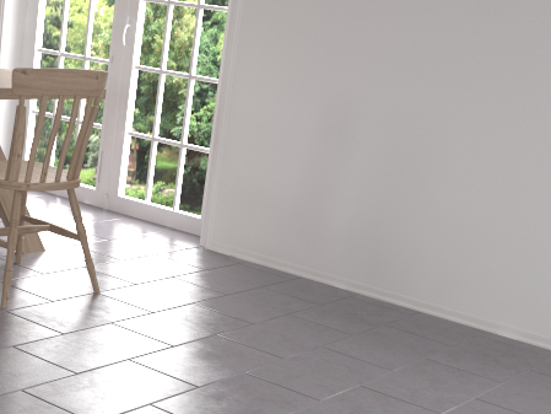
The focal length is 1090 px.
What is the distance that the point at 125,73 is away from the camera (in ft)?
19.3

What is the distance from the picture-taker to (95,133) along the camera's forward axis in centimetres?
607

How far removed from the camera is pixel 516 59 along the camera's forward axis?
4.53m

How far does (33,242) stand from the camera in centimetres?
487

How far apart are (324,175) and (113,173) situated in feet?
4.83

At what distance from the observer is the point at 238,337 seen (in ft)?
13.4

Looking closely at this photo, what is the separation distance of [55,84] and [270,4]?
1482 millimetres

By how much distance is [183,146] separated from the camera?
18.8ft

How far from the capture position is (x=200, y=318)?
13.9 ft

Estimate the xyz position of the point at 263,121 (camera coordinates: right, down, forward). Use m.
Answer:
(-0.06, -0.41, 5.20)

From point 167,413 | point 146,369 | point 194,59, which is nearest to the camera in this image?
point 167,413

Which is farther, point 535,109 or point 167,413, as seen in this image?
point 535,109

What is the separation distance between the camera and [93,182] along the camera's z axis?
6.11 metres

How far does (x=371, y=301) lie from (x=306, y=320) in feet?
1.73

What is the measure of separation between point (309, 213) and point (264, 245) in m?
0.30

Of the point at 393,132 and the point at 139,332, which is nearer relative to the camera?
the point at 139,332

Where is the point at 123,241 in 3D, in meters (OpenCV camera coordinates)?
(-0.75, 0.17, 5.33)

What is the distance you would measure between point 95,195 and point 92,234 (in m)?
0.73

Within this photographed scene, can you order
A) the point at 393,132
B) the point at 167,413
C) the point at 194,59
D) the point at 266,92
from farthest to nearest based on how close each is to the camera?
the point at 194,59 → the point at 266,92 → the point at 393,132 → the point at 167,413

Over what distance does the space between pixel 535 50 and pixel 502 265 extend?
0.87 m

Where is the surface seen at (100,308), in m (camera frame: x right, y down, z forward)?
(-0.68, 0.39, 4.16)

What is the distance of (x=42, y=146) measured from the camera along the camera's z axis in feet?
20.7
